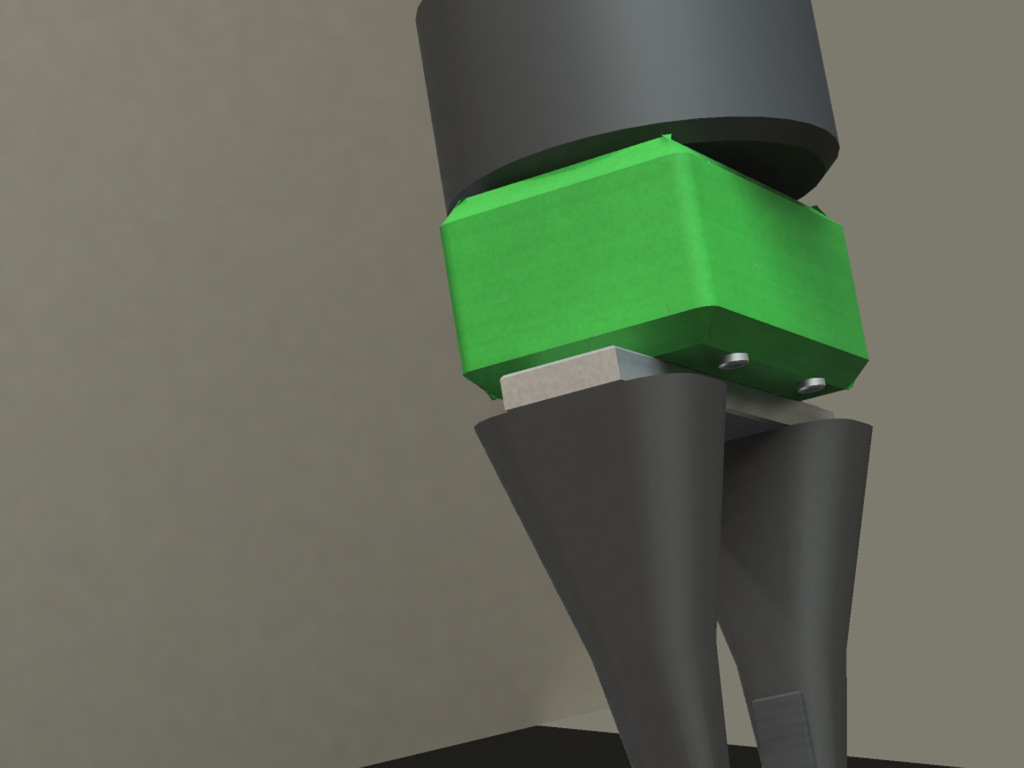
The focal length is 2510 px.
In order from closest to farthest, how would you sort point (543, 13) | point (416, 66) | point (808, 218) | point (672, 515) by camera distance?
point (672, 515)
point (543, 13)
point (808, 218)
point (416, 66)

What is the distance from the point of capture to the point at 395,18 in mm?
4982

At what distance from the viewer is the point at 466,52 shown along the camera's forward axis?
41.5 centimetres

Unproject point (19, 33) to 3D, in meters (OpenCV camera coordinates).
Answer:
(-0.826, -0.588, 4.217)

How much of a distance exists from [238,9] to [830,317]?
14.065 ft

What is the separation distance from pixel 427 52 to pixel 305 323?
4.434 metres

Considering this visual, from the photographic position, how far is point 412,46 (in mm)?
5031

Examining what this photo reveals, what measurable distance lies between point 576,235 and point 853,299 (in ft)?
0.232

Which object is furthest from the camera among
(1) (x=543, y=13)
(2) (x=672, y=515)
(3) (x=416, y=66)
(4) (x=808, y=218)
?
(3) (x=416, y=66)

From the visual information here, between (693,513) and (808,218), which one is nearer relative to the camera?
(693,513)

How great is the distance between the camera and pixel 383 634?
201.30 inches

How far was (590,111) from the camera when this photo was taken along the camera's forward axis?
40.1 cm

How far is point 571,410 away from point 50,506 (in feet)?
13.342

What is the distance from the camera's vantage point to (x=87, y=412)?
173.71 inches

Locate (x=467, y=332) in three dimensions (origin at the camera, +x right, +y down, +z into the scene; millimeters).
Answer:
(-7, -8, 403)

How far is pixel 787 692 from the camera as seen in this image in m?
0.430

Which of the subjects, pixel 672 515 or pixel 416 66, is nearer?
pixel 672 515

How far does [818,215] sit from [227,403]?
4293 millimetres

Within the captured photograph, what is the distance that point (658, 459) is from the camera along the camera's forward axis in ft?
1.240

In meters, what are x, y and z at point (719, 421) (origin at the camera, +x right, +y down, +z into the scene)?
(0.032, 0.006, 0.389)

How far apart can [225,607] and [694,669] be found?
4.406 meters

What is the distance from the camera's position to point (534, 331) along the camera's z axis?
39.8 centimetres
